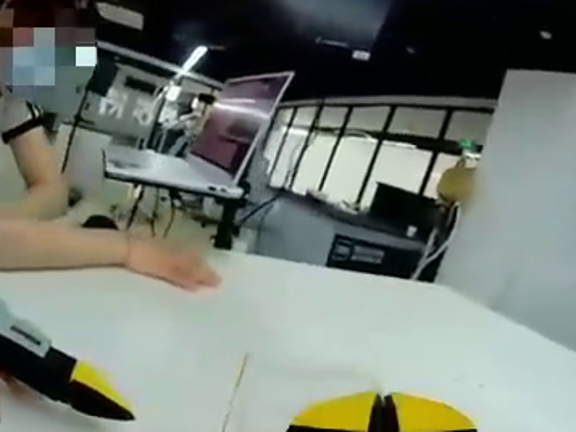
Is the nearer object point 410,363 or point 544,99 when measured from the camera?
point 410,363

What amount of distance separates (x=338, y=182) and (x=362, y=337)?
4.885 m

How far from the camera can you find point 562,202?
2.700m

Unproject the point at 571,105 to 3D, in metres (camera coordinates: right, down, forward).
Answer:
(3.077, -1.348, 2.710)

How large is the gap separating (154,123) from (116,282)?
5266mm

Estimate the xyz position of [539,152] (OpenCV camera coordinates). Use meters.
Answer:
(2.713, -0.765, 2.974)

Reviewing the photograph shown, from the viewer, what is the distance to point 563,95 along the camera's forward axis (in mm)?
2798

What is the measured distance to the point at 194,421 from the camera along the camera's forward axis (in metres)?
0.223

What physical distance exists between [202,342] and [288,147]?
20.323 feet

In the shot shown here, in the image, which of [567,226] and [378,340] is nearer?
[378,340]

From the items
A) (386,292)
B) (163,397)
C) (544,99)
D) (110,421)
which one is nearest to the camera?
(110,421)

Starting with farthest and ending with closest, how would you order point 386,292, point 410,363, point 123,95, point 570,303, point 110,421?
point 123,95 > point 570,303 > point 386,292 > point 410,363 > point 110,421

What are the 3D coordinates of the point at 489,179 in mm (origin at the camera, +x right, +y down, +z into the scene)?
(2266, -447, 3391)

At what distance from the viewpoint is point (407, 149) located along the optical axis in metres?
4.476

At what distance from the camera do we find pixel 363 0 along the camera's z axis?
1.772ft

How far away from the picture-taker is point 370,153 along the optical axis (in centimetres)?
491.7

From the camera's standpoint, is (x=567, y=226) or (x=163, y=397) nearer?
(x=163, y=397)

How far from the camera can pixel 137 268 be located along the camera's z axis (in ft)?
1.486

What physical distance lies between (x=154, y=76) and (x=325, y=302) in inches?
215.42

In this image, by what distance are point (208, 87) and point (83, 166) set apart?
2.889m

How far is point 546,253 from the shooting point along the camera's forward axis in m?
2.741

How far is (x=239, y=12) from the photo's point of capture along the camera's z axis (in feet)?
2.309

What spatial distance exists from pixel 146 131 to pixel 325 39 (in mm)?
5151
